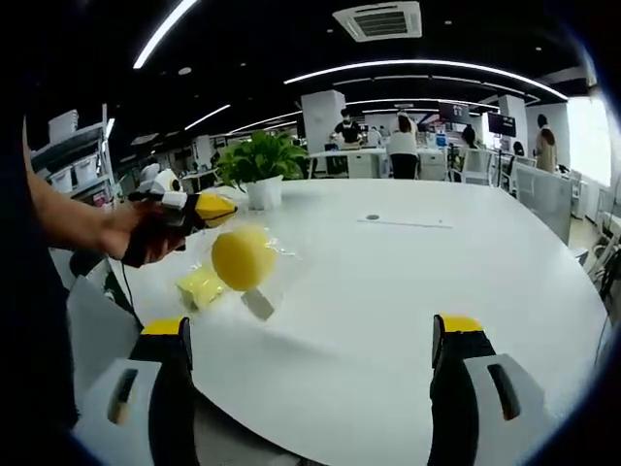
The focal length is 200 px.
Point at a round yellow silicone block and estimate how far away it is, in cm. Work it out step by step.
Location: (243, 252)
Endpoints: (229, 232), (258, 284)
Size in pixels = √((258 - 229)² + (284 - 232)²) = 60 px
Physical size ≈ 6.0 cm
Distance = focal length × physical size / size in pixels = 200 × 6.0 / 60 = 20.0 cm
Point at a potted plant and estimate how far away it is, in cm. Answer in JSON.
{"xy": [257, 162], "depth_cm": 68.5}
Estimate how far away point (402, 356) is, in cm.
20.4
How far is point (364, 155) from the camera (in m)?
2.98
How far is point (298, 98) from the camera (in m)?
5.13
